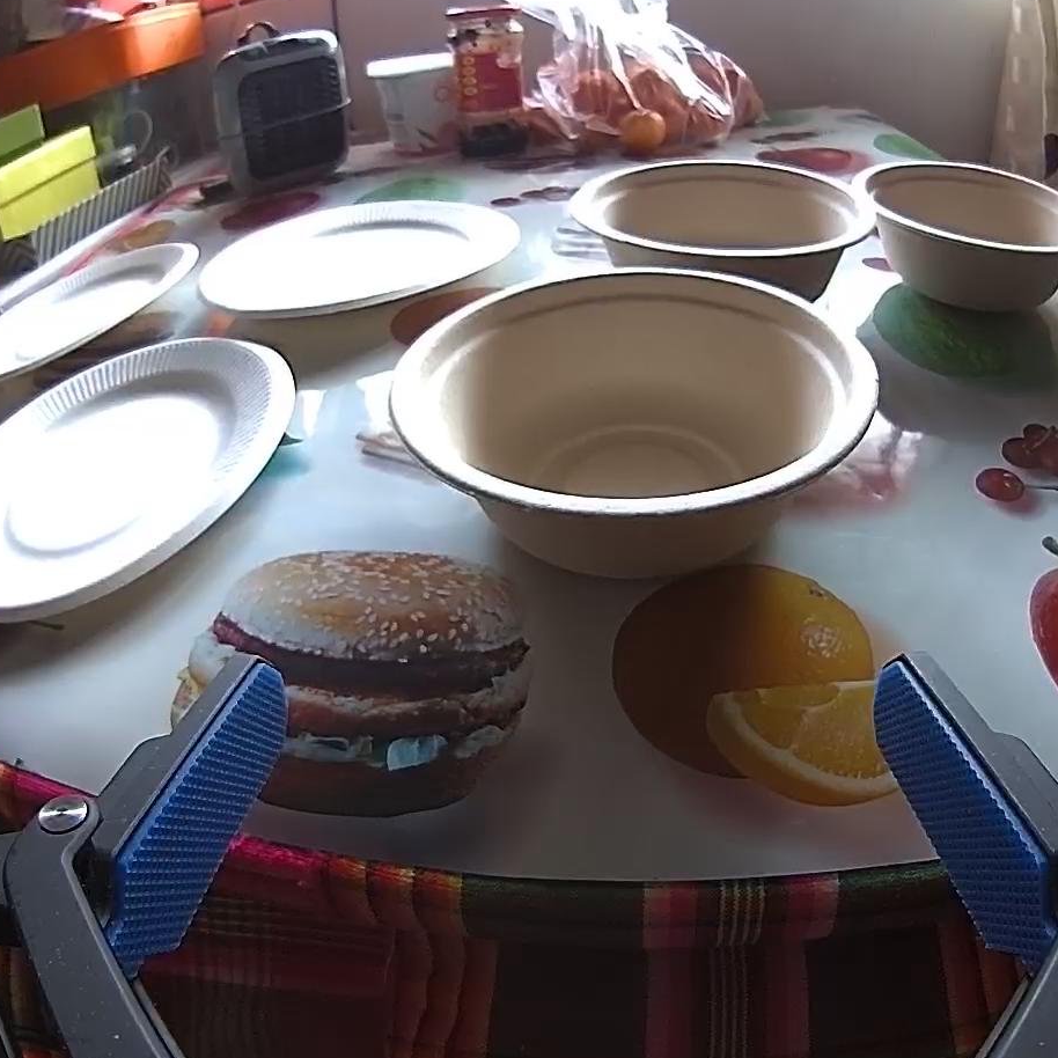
Of the bowl near 632,423 and the white paper plate near 388,250, the camera is closer to the bowl.
The true width of the bowl near 632,423 is 115 mm.
